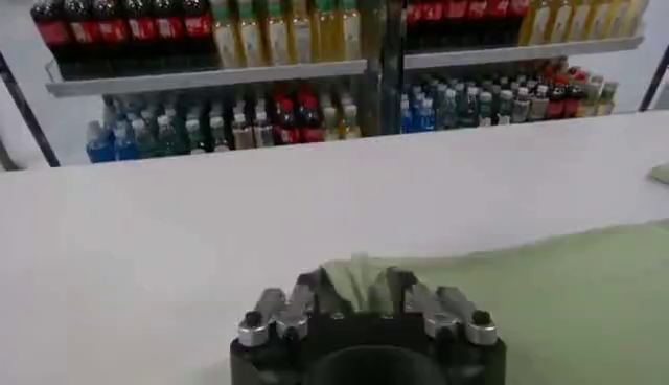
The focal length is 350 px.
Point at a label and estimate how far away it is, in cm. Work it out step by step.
Location: (142, 25)
Opposite edges: (130, 30), (155, 27)
Span in pixels = sqrt((155 - 130)^2 + (30 - 27)^2) = 25 px
Real span ≈ 6.5 cm
Depth = focal length * real span / span in pixels = 350 * 6.5 / 25 = 91.0 cm
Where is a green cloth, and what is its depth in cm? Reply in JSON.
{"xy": [572, 290], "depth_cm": 21.8}
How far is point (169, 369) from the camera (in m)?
0.18
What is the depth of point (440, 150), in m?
0.39
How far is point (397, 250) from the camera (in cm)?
25.3
